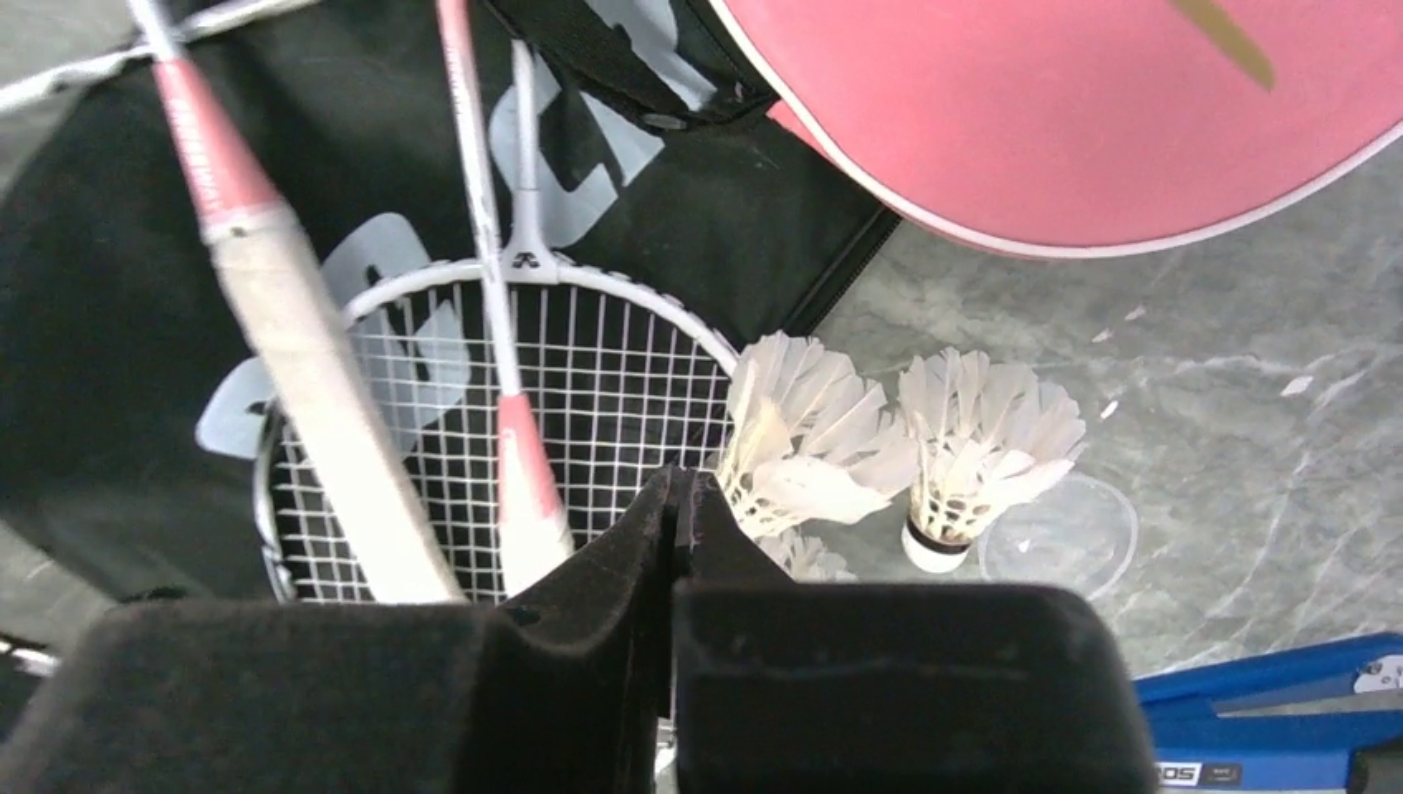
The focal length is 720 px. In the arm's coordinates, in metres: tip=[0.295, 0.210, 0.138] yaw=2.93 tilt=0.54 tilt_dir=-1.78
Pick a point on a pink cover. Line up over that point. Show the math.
Pink cover: pixel (1054, 128)
Where the gripper would land: (700, 347)
Offset right in the image ~ 0.095 m
Offset up in the image ~ 0.072 m
Image right, in the arm's axes = (cos(yaw), sin(yaw)) = (cos(2.93), sin(2.93)) = (-0.978, 0.210)
Image up, in the arm's axes = (-sin(yaw), cos(yaw)) = (-0.210, -0.978)
Move = offset right * image right + offset up * image up = 0.095 * (-0.978, 0.210) + 0.072 * (-0.210, -0.978) = (-0.108, -0.050) m
Goal = tip + move = (0.295, 0.210) + (-0.108, -0.050) = (0.187, 0.160) m
Length of the move = sqrt((-0.108)**2 + (-0.050)**2) = 0.119 m
Already lined up (within 0.02 m)? 0.119 >= 0.02, so no
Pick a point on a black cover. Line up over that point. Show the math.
Black cover: pixel (738, 224)
Where the gripper would land: (700, 347)
Offset right in the image ~ 0.014 m
Offset up in the image ~ 0.042 m
Image right, in the arm's axes = (cos(yaw), sin(yaw)) = (cos(2.93), sin(2.93)) = (-0.978, 0.210)
Image up, in the arm's axes = (-sin(yaw), cos(yaw)) = (-0.210, -0.978)
Move = offset right * image right + offset up * image up = 0.014 * (-0.978, 0.210) + 0.042 * (-0.210, -0.978) = (-0.023, -0.038) m
Goal = tip + move = (0.295, 0.210) + (-0.023, -0.038) = (0.272, 0.172) m
Length of the move = sqrt((-0.023)**2 + (-0.038)**2) = 0.044 m
Already lined up (within 0.02 m)? 0.044 >= 0.02, so no
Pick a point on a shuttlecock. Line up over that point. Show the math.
Shuttlecock: pixel (816, 463)
Where the gripper would land: (700, 347)
Offset right in the image ~ 0.035 m
Offset up in the image ~ -0.022 m
Image right, in the arm's axes = (cos(yaw), sin(yaw)) = (cos(2.93), sin(2.93)) = (-0.978, 0.210)
Image up, in the arm's axes = (-sin(yaw), cos(yaw)) = (-0.210, -0.978)
Move = offset right * image right + offset up * image up = 0.035 * (-0.978, 0.210) + (-0.022) * (-0.210, -0.978) = (-0.030, 0.029) m
Goal = tip + move = (0.295, 0.210) + (-0.030, 0.029) = (0.265, 0.239) m
Length of the move = sqrt((-0.030)**2 + 0.029**2) = 0.042 m
Already lined up (within 0.02 m)? 0.042 >= 0.02, so no
